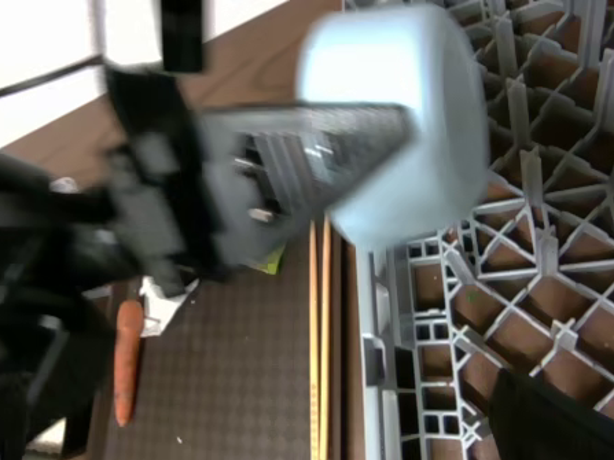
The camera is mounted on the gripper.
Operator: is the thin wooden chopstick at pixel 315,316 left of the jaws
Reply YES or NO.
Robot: NO
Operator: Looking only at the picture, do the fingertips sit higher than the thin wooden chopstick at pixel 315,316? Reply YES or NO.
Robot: NO.
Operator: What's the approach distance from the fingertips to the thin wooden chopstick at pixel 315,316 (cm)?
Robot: 27.2cm ahead.
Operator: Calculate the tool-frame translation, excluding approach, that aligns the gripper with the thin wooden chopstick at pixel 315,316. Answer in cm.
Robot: It's 4.5cm to the right and 15.7cm down in the gripper's frame.
